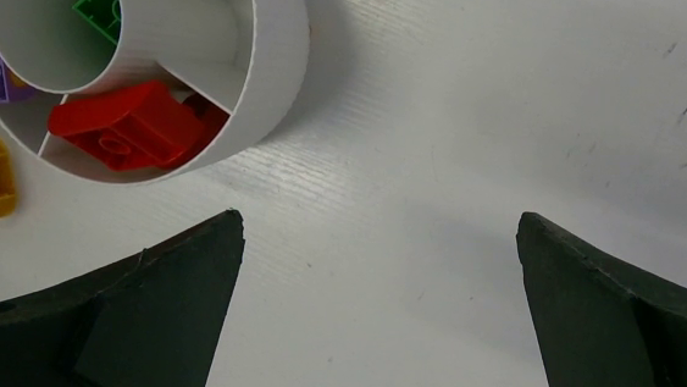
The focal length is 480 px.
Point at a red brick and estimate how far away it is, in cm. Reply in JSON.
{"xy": [123, 126], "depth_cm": 19.4}
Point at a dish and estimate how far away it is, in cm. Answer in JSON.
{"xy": [270, 31], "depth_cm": 21.1}
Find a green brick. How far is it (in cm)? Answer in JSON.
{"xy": [99, 4], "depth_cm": 21.8}
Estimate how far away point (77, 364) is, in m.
0.074
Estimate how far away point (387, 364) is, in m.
0.318
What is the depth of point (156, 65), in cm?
20.5
